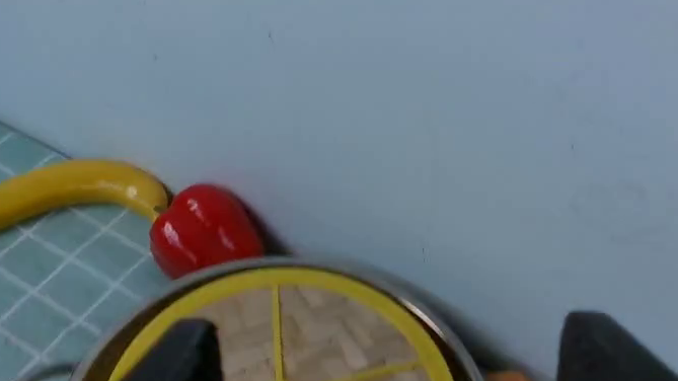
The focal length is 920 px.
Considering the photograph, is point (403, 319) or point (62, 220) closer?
point (403, 319)

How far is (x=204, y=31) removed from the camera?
23.06 inches

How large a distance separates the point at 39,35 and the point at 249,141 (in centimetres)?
18.6

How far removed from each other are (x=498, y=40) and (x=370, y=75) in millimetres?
93

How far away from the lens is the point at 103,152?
76.3 cm

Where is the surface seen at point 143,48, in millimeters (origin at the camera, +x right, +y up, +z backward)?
(-134, 98, -631)

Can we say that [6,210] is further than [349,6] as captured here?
Yes

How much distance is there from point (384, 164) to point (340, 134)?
1.37 inches

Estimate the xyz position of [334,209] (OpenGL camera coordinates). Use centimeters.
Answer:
(-0.3, -1.3, -64.8)

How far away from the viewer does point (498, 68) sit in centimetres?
48.5

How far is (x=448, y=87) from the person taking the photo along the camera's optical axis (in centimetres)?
51.3

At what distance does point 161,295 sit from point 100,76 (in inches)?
6.68

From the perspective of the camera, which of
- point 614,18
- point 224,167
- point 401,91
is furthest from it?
point 224,167

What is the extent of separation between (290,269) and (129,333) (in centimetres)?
11.7

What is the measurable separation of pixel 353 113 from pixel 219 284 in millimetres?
157

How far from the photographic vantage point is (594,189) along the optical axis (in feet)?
1.68

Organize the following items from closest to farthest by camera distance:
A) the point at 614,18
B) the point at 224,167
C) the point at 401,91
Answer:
the point at 614,18 → the point at 401,91 → the point at 224,167

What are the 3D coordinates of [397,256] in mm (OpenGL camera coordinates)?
(42, -47, -650)

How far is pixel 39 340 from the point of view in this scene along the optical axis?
0.72m

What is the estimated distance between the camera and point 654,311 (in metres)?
0.56

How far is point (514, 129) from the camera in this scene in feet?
1.68

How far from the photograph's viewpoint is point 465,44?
19.06 inches

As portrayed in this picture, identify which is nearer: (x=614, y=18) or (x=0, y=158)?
(x=614, y=18)
